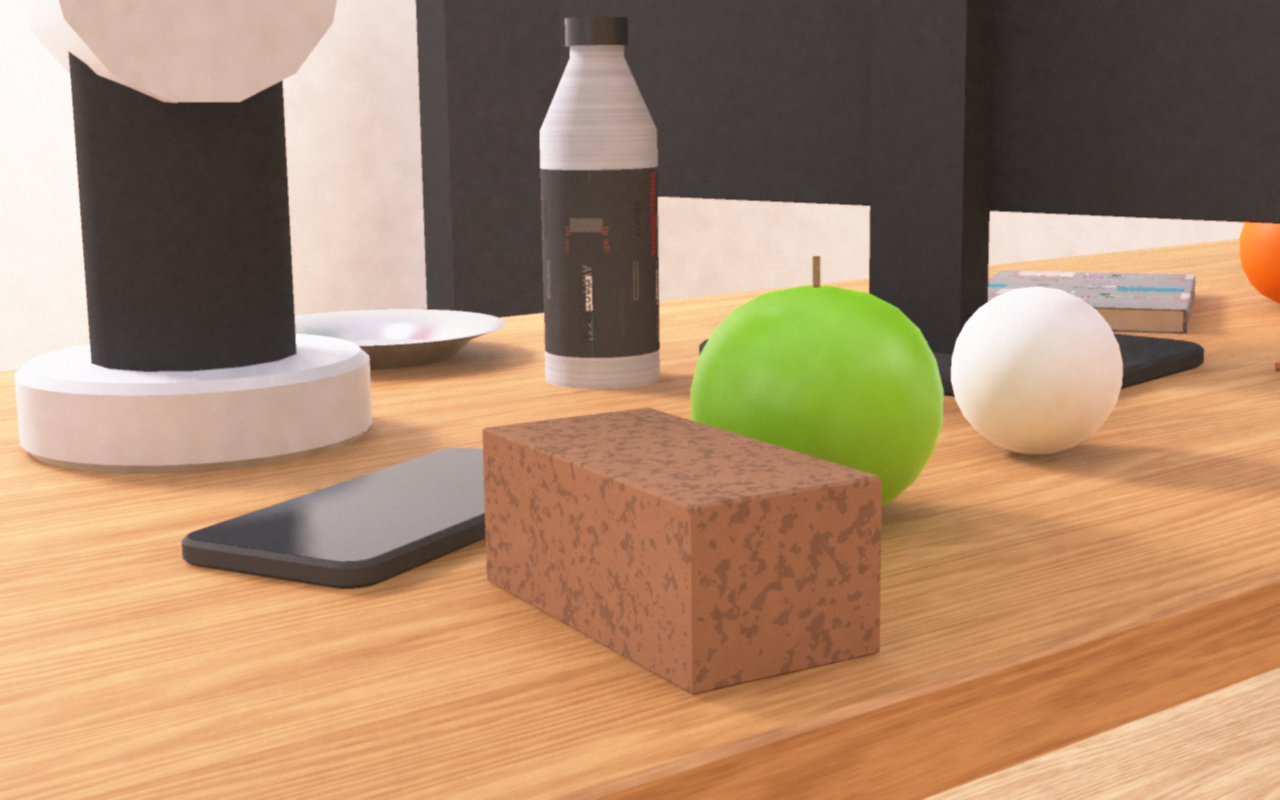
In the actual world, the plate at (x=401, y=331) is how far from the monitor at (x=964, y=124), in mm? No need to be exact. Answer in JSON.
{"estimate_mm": 342}
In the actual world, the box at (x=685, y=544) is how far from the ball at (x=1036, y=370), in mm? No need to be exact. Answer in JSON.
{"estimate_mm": 268}
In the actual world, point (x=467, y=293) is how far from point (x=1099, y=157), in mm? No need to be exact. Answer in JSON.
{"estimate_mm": 2363}
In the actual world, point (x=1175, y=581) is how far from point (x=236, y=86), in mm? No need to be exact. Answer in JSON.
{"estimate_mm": 381}
